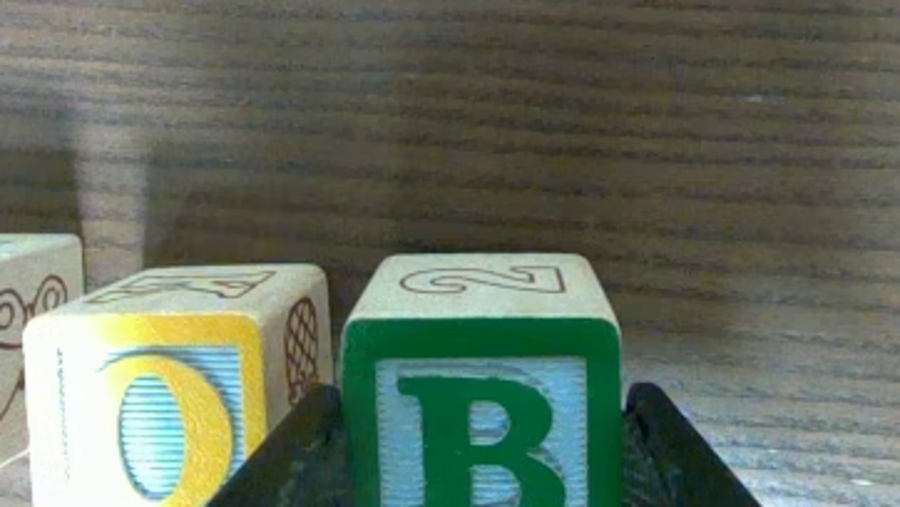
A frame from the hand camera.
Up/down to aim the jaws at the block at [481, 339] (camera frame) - Up.
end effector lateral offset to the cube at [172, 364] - Left 3.4 cm.
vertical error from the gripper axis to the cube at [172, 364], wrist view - Up 0.8 cm.
